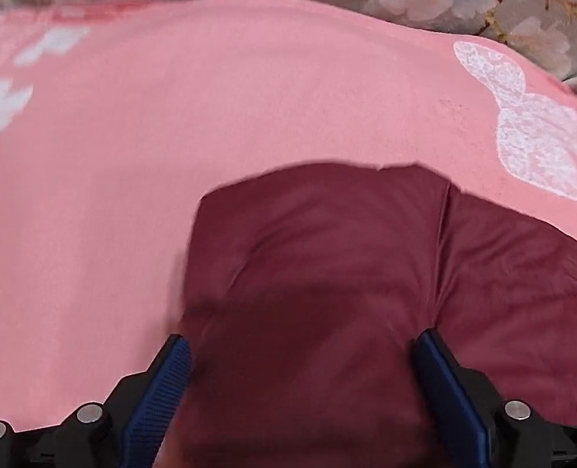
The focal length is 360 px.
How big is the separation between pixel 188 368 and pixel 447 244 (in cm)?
11.1

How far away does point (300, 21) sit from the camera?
365mm

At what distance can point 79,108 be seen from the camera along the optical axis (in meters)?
0.286

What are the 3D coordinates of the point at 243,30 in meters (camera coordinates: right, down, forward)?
(-0.051, -0.222, 0.348)

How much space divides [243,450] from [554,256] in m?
0.157

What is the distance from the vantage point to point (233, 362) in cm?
10.9

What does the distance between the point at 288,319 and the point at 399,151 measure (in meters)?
0.196

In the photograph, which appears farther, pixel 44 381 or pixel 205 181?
pixel 205 181

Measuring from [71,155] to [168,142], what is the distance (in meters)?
0.084

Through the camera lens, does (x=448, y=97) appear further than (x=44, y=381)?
Yes

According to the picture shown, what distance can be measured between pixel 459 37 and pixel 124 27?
0.447m

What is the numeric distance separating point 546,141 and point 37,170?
1.573ft

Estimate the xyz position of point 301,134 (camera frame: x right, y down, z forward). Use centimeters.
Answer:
(1.0, -7.7, 27.2)

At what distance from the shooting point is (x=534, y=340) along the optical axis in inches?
4.51

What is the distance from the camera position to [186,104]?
289 millimetres

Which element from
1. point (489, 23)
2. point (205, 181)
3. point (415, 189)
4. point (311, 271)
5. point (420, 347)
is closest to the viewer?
point (420, 347)

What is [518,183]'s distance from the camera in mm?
262

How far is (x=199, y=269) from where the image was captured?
0.139 m

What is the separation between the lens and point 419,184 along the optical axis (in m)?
0.155

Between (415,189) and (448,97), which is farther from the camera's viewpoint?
(448,97)

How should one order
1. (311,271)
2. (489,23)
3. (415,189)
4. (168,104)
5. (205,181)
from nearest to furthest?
1. (311,271)
2. (415,189)
3. (205,181)
4. (168,104)
5. (489,23)

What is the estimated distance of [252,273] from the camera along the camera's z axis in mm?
131

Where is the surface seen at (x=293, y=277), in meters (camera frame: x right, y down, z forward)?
(0.002, 0.015, 0.124)
